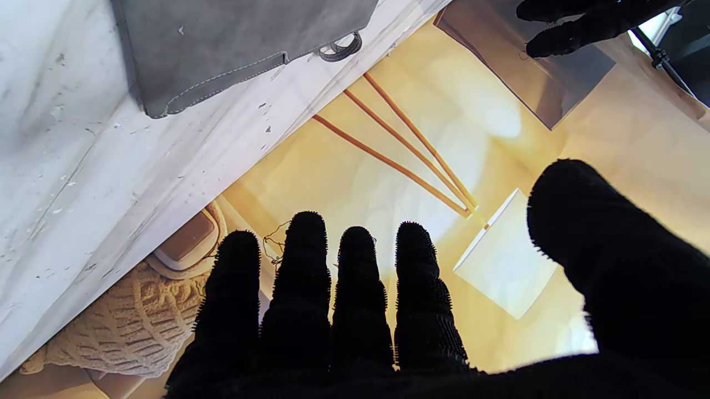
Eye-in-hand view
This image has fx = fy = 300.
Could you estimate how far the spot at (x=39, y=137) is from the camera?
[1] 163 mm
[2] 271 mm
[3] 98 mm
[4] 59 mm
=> 1
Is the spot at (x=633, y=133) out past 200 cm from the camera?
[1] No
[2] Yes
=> 1
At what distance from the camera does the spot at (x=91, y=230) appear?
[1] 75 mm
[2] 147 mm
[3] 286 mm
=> 3
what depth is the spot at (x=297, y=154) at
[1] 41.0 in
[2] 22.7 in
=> 2
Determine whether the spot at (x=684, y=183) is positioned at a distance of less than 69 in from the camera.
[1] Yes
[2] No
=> 1
